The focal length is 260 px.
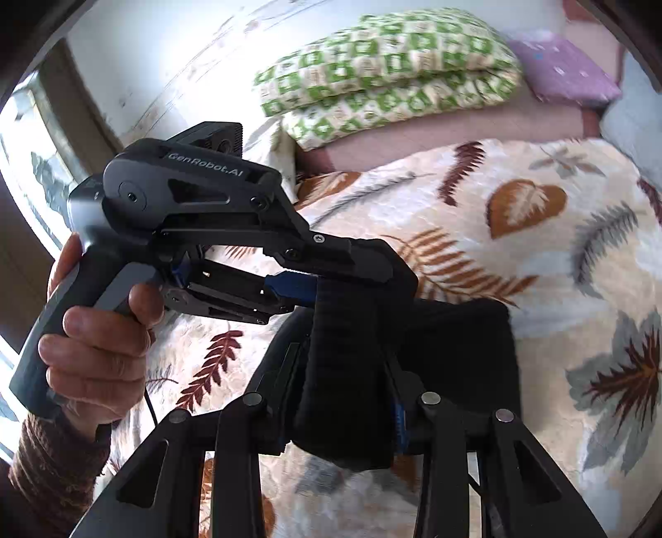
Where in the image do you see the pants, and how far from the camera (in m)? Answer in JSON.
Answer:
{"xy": [344, 352], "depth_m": 0.105}

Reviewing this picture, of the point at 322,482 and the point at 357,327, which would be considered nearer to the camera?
the point at 357,327

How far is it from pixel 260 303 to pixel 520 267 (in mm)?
253

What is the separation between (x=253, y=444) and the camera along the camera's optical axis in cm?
6.4

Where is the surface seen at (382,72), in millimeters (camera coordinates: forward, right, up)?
(299, 72, 342)

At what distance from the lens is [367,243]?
0.444 feet

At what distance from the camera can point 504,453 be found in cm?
5.2

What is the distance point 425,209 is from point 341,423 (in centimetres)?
32.7

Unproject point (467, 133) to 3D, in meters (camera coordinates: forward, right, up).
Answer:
(0.406, 0.267, 0.309)

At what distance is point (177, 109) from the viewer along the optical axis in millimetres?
717

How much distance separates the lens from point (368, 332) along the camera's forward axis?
0.114m

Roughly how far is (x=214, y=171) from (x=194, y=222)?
0.030 m

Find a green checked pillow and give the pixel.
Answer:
[385, 66]

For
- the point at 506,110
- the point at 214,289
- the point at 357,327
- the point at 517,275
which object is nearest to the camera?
the point at 357,327

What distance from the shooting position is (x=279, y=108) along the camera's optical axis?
38.1cm

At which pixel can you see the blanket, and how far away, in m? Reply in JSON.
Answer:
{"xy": [538, 248], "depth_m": 0.220}

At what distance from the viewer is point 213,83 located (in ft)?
2.079

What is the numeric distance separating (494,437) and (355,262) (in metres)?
0.101

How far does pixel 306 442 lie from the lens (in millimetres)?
84

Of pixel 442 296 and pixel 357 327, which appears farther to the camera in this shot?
pixel 442 296
